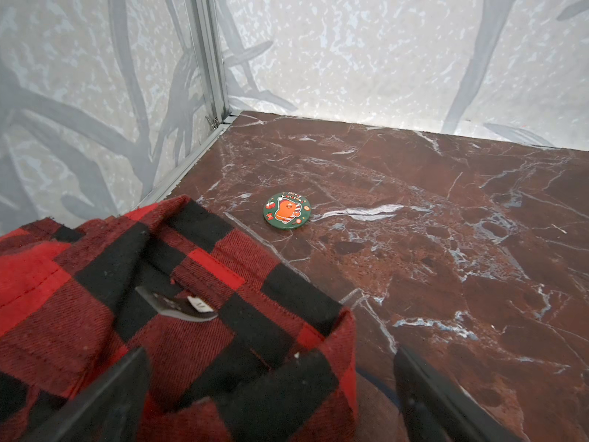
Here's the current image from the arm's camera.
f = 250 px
In this picture, how far from the camera is the check shirt seen at column 73, row 306? No need to be exact. Tell me briefly.
=> That's 10 centimetres.
In this picture, how far from the camera is the point at column 279, row 108? No need to be exact. Tell me briefly.
=> That's 45 centimetres.
In this picture, how far from the camera is the round badge seen at column 286, row 212? No need to be exact. Tell me briefly.
=> That's 25 centimetres.
In this picture, how far from the camera is the point at column 221, row 207? No need to be exact. Tell me briefly.
=> That's 27 centimetres.
